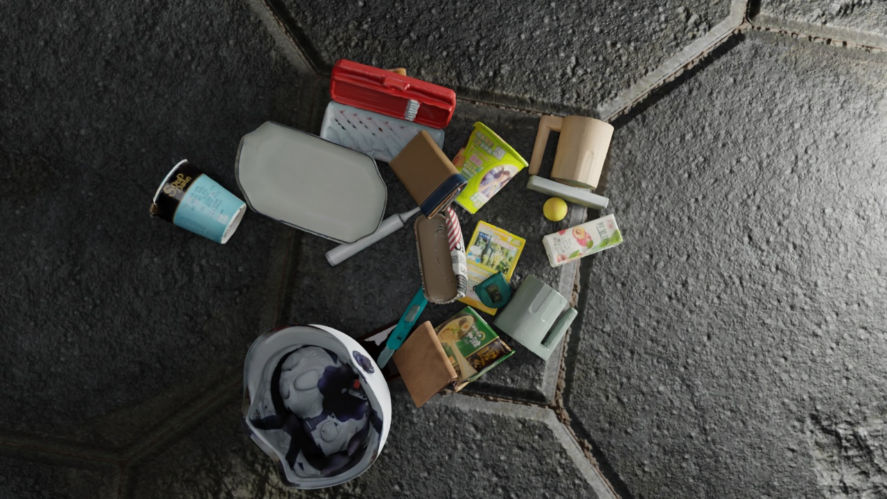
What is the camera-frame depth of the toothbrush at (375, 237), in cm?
107.6
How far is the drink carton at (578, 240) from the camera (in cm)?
107.0
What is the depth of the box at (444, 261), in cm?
104.0
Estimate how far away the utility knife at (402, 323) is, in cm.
104.9
